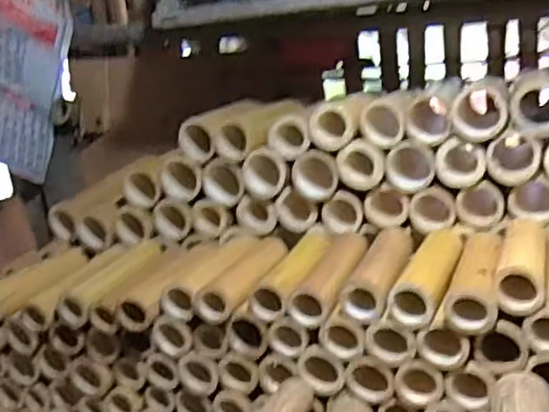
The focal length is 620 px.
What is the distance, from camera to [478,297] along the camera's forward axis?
0.618 m

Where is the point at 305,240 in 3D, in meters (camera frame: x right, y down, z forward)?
(0.045, 0.048, 0.876)

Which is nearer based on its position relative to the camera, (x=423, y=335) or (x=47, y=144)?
(x=423, y=335)

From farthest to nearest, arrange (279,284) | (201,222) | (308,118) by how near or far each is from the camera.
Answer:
(201,222) → (308,118) → (279,284)

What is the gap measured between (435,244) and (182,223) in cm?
38.9

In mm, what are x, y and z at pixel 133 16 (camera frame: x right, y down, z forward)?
(-287, -388, 1293)

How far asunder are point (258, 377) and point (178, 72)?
0.706m

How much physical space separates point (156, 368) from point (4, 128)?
0.555 meters

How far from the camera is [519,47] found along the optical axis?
3.360ft

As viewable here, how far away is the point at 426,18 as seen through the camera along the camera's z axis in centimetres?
106.1

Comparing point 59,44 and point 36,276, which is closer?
point 36,276

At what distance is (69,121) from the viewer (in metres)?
1.225

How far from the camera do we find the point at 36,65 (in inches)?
47.49

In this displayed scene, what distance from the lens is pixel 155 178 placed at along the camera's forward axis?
3.111 feet

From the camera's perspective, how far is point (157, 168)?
945 mm

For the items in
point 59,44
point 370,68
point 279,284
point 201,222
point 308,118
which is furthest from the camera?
point 59,44

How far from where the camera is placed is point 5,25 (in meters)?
1.146

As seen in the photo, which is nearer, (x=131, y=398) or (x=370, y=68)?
(x=131, y=398)

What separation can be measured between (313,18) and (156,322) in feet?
2.062

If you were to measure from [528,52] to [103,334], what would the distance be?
0.800 metres

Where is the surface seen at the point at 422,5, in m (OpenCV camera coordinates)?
(0.257, -0.348, 1.063)

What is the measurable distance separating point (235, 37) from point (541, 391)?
85.1cm

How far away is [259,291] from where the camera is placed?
2.423ft
